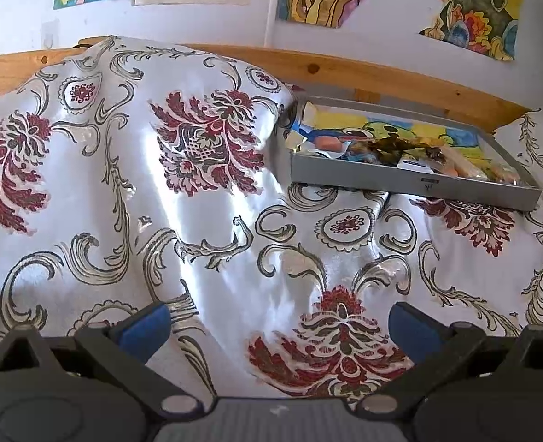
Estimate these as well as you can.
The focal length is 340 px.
How much distance separates the camera from the point at <485, 194>? No need to be exact.
377 mm from the camera.
How much more depth does the point at <450, 121> have than the point at <103, 85>? No need to be exact.
It's 210 mm deeper.
How far away from the viewer does the point at <347, 107> sit? No need to be exact.
It's about 591 mm away.
What distance separates the point at <216, 151> from the camera? No need to be exact.
Roughly 383 mm.
How far is the point at <347, 107> from the point at <368, 34>? No need to be exact.
Looks like 176 mm.
The point at <165, 127> is how far from the camera? No need to be exact.
366 mm.
Work out how far the point at <368, 34> is from the camera's viewpoint. No need to be exact.
Close to 595 mm.
distance from the point at <103, 85> to the point at <485, 194>? No need to be exact.
Straight line: 501 mm.
